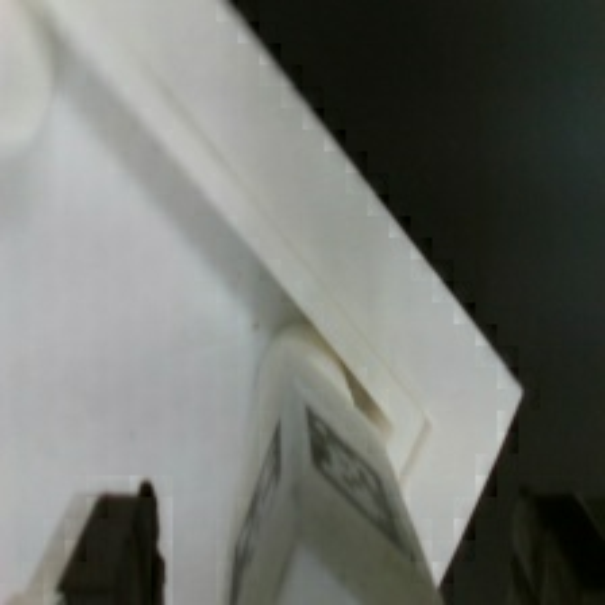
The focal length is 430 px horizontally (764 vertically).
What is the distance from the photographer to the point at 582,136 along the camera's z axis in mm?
148

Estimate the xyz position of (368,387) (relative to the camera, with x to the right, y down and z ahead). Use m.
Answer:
(0.018, 0.015, 0.123)

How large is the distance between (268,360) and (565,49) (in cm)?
11.6

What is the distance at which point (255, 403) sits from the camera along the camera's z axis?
148mm

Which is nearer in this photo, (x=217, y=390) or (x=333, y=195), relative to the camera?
(x=333, y=195)

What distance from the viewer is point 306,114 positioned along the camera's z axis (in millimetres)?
113

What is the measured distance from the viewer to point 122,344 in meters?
0.144

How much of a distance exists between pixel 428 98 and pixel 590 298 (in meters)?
0.073

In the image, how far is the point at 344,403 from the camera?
115 millimetres

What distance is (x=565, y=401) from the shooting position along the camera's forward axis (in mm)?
158

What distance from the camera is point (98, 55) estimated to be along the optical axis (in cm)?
11.0

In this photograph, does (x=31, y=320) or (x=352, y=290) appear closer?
(x=352, y=290)

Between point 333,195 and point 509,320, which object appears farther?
point 509,320

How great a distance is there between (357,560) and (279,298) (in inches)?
3.35

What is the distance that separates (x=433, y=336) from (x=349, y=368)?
0.025 metres

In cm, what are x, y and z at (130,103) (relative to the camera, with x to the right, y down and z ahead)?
(-4.6, -2.8, 11.2)

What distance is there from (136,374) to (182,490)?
0.028 m

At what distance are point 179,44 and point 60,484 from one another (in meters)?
0.097

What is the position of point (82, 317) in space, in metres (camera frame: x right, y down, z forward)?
(-0.074, 0.004, 0.142)

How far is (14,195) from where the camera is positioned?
137mm

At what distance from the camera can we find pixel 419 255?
120 millimetres
